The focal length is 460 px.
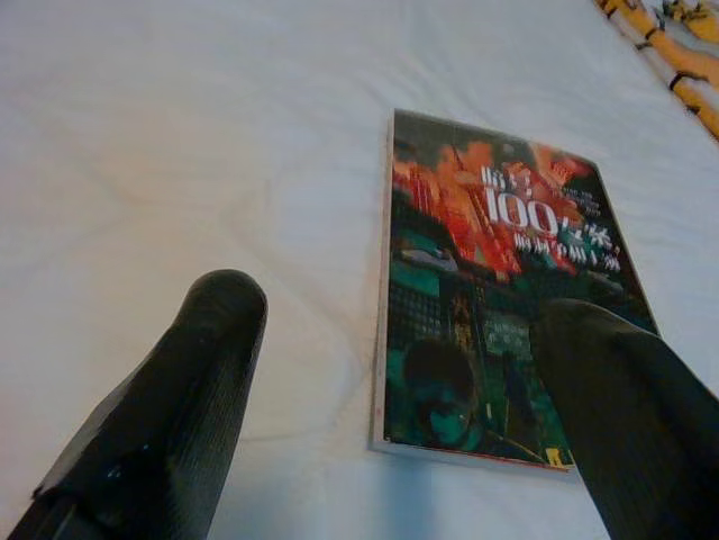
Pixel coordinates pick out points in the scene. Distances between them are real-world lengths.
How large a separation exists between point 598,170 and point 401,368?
8.45 inches

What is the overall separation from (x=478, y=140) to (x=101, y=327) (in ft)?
0.756

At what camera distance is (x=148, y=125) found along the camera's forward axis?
22.3 cm

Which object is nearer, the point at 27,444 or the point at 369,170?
the point at 27,444

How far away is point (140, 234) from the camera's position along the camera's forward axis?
185 millimetres

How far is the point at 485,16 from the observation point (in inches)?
16.55

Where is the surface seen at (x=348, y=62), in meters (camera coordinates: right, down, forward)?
(-0.010, -0.141, 0.309)

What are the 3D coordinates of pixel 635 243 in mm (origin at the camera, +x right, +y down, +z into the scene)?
(169, -17, 284)

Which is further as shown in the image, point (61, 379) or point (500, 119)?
point (500, 119)

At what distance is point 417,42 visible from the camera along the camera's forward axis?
353mm

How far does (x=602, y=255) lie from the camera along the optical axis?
0.254 m

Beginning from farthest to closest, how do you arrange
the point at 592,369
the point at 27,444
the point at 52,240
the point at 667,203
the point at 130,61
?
the point at 667,203 → the point at 130,61 → the point at 52,240 → the point at 27,444 → the point at 592,369

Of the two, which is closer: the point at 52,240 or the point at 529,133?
the point at 52,240

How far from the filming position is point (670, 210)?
0.315 meters

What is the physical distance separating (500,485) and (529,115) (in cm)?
26.5

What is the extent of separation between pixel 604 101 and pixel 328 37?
24.0 cm

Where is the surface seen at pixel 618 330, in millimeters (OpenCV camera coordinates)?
(44, 10, 79)

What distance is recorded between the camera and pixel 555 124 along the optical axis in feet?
1.114

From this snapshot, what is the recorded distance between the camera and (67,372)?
147mm

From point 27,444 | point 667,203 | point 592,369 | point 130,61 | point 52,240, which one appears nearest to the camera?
point 592,369

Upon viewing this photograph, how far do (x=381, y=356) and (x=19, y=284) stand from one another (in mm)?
133

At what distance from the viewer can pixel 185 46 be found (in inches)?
10.59

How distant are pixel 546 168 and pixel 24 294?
276 mm
